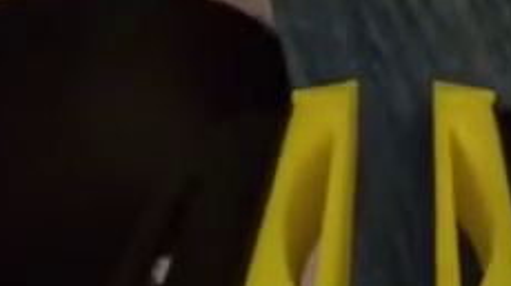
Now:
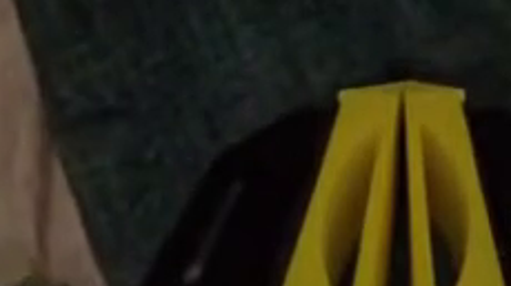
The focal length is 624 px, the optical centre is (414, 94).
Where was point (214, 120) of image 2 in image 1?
out of view
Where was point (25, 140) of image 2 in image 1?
out of view
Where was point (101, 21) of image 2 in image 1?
out of view
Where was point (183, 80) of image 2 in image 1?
out of view
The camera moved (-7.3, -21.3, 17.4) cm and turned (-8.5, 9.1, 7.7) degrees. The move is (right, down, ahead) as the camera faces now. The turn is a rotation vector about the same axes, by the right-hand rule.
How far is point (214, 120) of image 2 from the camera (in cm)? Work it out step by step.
In image 1: out of view, so can't triangulate
Estimated depth ~ 23.7 cm
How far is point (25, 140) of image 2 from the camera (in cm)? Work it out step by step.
In image 1: out of view, so can't triangulate
Estimated depth ~ 25.0 cm
